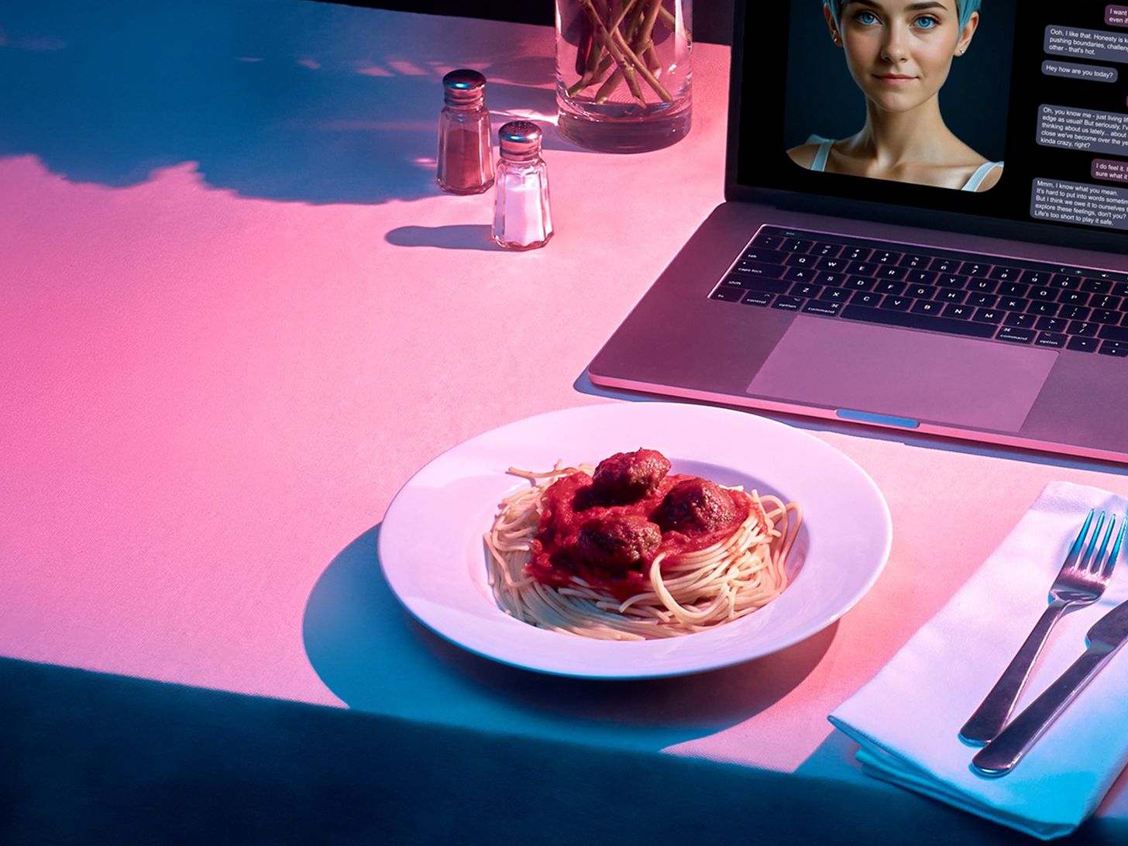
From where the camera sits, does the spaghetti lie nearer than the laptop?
Yes.
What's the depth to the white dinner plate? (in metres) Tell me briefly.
Estimated at 1.47 meters.
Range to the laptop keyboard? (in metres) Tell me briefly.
Somewhere near 1.65 meters.
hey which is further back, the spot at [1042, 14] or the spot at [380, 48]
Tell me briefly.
That's the spot at [380, 48].
